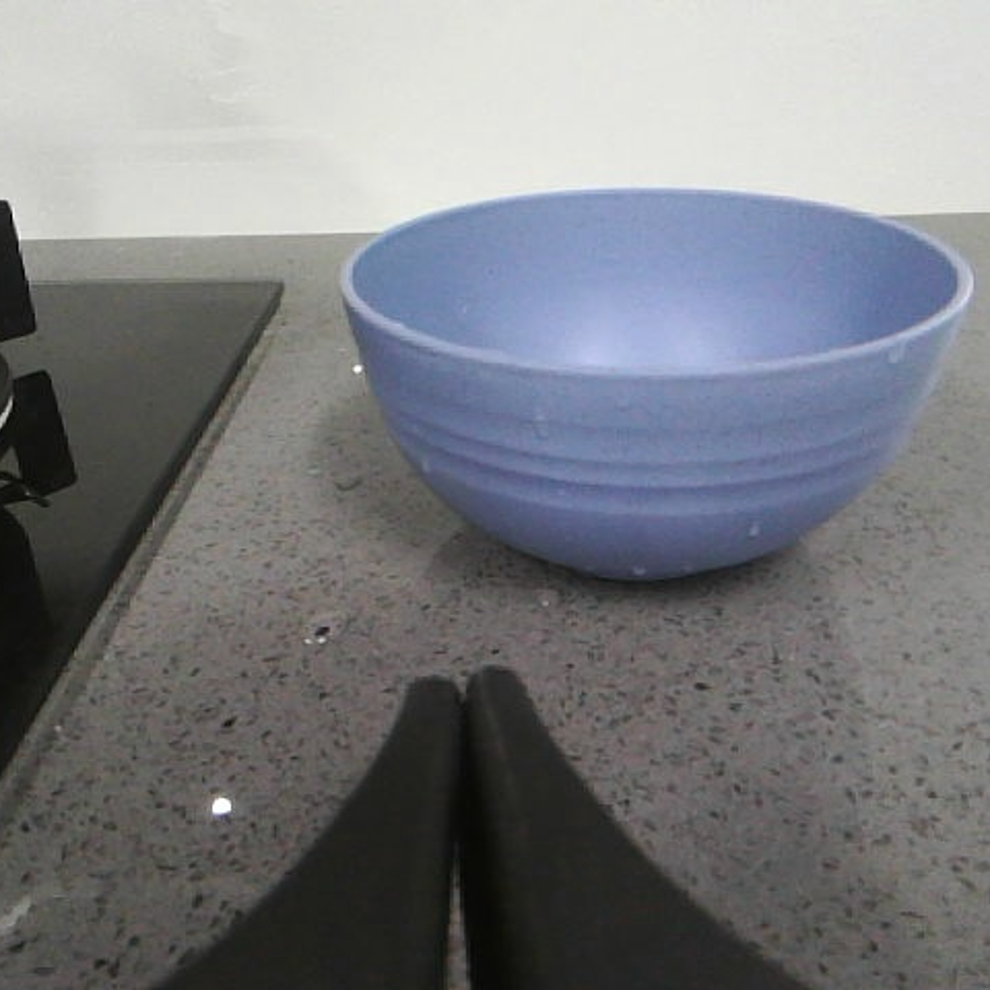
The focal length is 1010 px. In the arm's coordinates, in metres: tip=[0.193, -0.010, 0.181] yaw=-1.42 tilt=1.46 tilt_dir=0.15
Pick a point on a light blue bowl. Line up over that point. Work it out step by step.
Light blue bowl: pixel (646, 382)
Going straight down, the gripper lands: below the image
Error right in the image ≈ 0.034 m
Error up in the image ≈ 0.081 m
Image right, in the arm's axes = (cos(yaw), sin(yaw)) = (cos(-1.42), sin(-1.42)) = (0.150, -0.989)
Image up, in the arm's axes = (-sin(yaw), cos(yaw)) = (0.989, 0.150)
Move = error right * image right + error up * image up = 0.034 * (0.150, -0.989) + 0.081 * (0.989, 0.150) = (0.085, -0.021) m
Target = tip + move = (0.193, -0.010) + (0.085, -0.021) = (0.278, -0.031) m
Length of the move = sqrt(0.085^2 + (-0.021)^2) = 0.088 m
Lined up before moving (within 0.02 m)? 0.088 >= 0.02, so no
